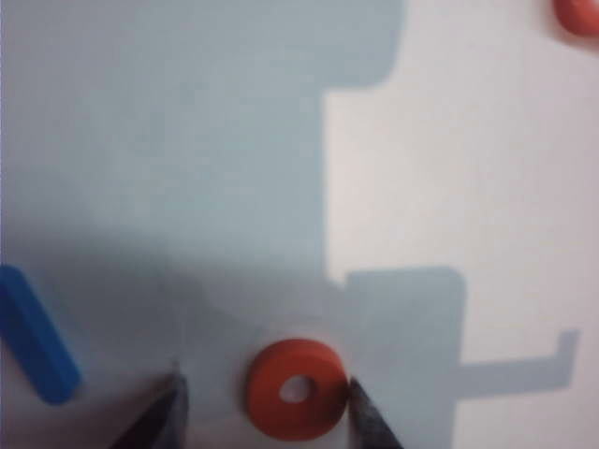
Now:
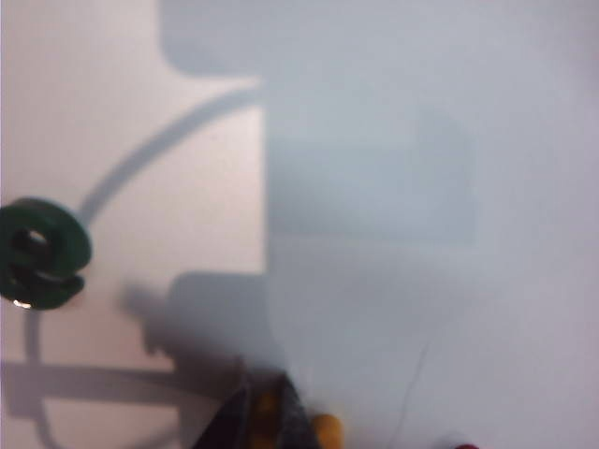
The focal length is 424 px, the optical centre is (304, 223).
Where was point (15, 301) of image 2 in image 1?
out of view
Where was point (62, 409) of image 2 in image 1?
out of view
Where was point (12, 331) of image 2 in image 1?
out of view
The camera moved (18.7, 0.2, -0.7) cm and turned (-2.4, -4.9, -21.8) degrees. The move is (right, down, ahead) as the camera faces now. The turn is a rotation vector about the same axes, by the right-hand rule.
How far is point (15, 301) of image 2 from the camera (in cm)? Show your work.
Match in image 1: out of view, so can't triangulate
Estimated depth: about 9.4 cm
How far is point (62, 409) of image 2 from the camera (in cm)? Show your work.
Match in image 1: out of view, so can't triangulate
Estimated depth: about 10.9 cm
